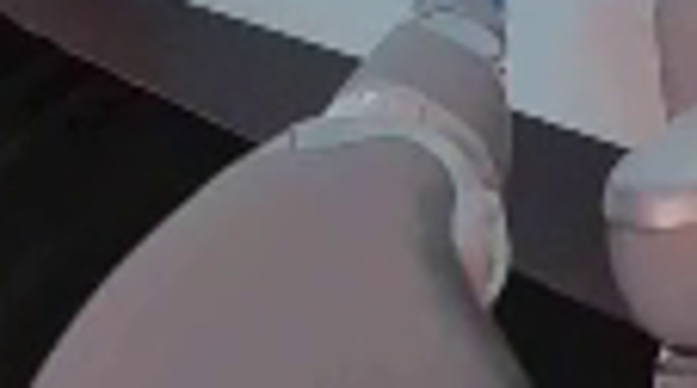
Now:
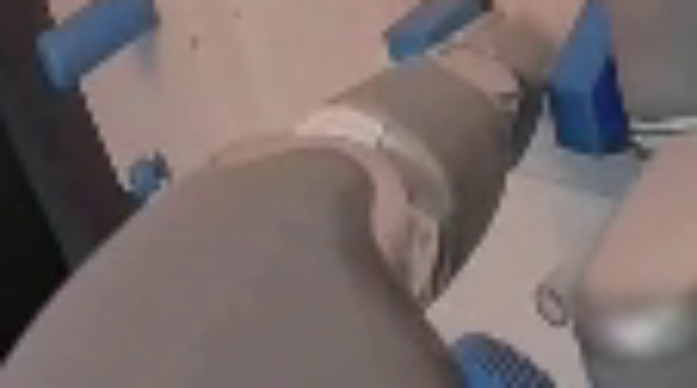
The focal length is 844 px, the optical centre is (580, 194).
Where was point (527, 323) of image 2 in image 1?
out of view
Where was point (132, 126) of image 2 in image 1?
out of view
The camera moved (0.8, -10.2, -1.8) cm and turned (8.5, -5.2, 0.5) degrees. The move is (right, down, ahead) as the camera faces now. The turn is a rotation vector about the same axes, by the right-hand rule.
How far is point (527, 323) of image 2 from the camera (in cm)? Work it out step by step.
Match in image 1: out of view, so can't triangulate
Estimated depth ≈ 22.4 cm
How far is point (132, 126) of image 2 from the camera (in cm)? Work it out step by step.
Match in image 1: out of view, so can't triangulate
Estimated depth ≈ 31.3 cm
